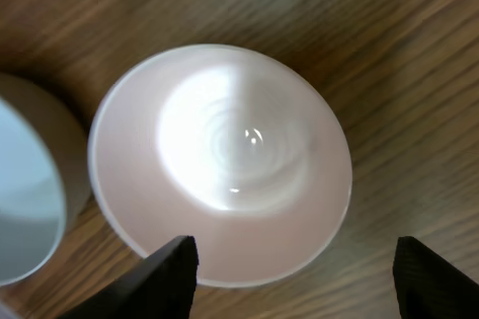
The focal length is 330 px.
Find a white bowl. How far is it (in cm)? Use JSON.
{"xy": [27, 166], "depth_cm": 20.7}
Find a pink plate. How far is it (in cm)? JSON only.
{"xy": [219, 161], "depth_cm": 19.6}
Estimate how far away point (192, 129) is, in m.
0.189
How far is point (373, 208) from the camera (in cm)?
20.4
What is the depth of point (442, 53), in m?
0.174
